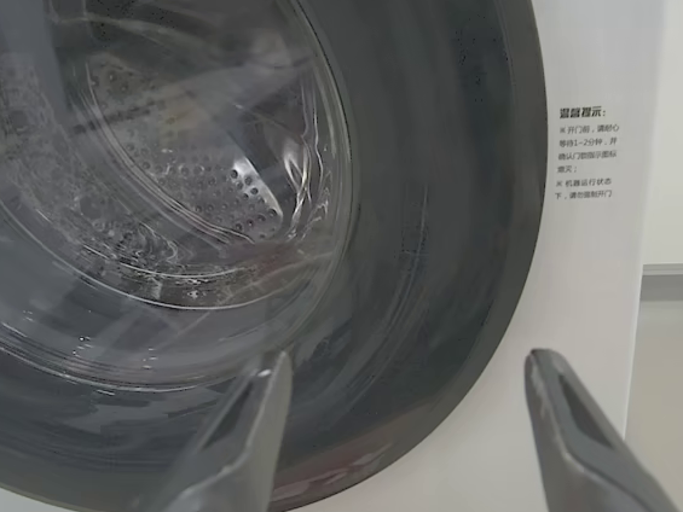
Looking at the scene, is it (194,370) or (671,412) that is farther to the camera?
(671,412)

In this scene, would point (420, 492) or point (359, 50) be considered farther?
point (420, 492)

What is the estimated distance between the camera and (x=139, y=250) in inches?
16.71

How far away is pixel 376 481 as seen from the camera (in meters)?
0.41

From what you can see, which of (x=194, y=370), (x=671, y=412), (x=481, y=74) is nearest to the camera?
(x=481, y=74)

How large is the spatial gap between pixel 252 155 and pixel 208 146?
0.03m

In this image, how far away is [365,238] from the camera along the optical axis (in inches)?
13.75

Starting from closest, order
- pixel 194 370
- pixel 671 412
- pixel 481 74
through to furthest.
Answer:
pixel 481 74 < pixel 194 370 < pixel 671 412

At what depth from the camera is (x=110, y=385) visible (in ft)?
1.35

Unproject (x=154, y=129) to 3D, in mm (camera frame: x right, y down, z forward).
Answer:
(-111, -74, 397)

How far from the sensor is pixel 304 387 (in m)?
0.38

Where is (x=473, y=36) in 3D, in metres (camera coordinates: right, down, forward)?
(0.060, -0.098, 0.281)

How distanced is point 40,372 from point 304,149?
0.23 meters

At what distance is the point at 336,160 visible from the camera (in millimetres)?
350

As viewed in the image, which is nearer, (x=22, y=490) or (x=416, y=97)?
(x=416, y=97)

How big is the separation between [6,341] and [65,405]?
5.7cm

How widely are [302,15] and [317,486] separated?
0.28 meters

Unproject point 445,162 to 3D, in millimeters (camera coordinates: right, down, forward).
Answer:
(53, -47, 310)

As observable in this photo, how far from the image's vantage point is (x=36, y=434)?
0.42 metres

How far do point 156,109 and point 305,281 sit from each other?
0.13 meters

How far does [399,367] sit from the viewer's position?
0.36m

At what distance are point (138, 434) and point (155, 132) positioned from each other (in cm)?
19.4

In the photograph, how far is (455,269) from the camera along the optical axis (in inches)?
12.88
